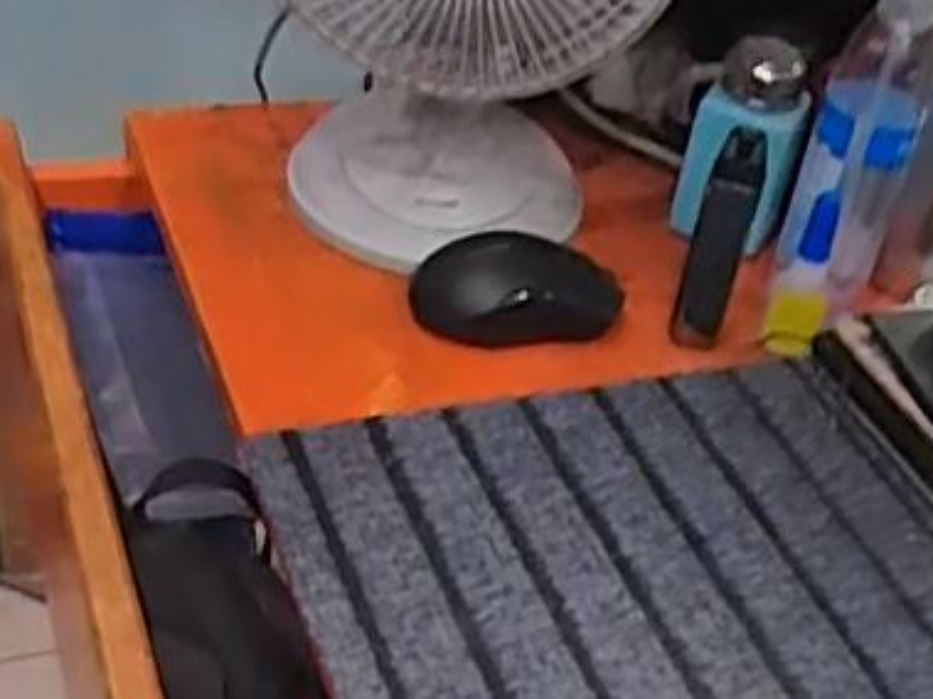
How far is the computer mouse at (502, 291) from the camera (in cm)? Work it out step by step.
Opposite edges: (407, 292), (624, 293)
Actual size ≈ 10.4 cm
Apparent size = √((624 − 407)² + (293 − 292)²) = 217 px
Focal length ≈ 1380 px
Depth = focal length × actual size / apparent size = 1380 × 10.4 / 217 = 66.1 cm
